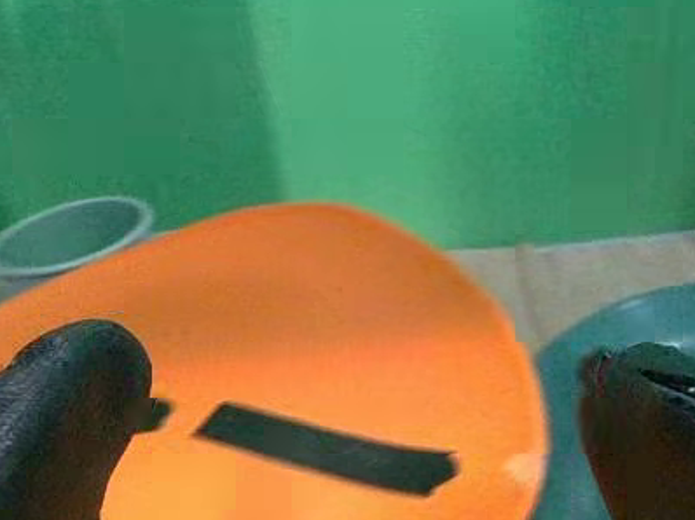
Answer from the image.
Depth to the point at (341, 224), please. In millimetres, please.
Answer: Approximately 306 millimetres
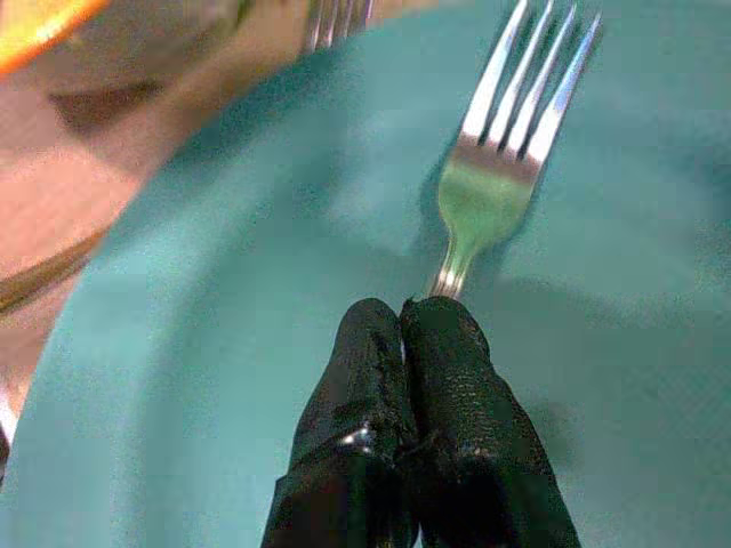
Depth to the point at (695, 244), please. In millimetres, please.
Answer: Approximately 104 millimetres
